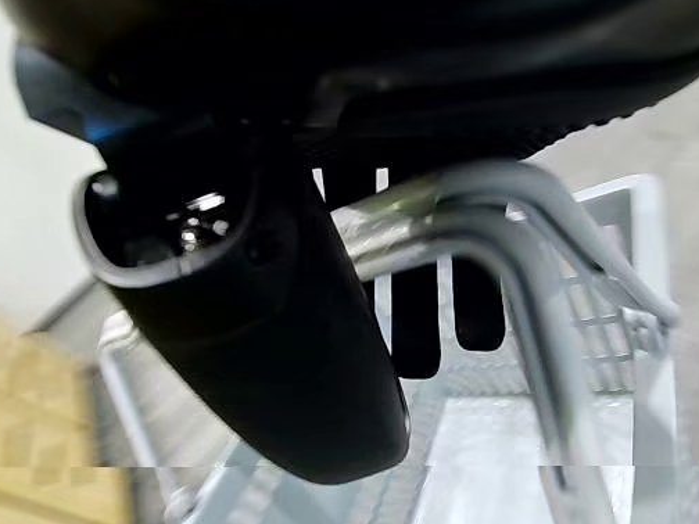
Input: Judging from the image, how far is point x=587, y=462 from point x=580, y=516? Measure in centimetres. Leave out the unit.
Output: 5
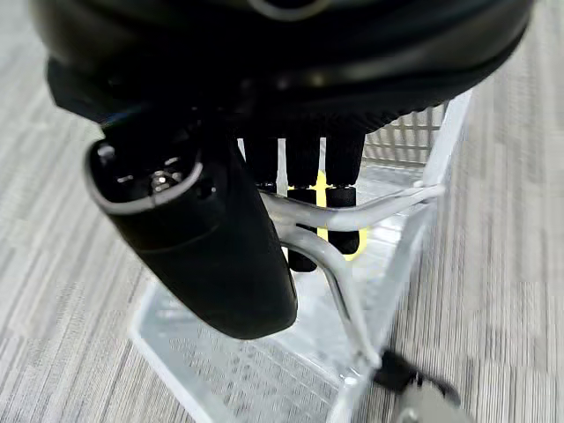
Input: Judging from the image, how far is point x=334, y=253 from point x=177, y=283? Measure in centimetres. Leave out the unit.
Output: 7
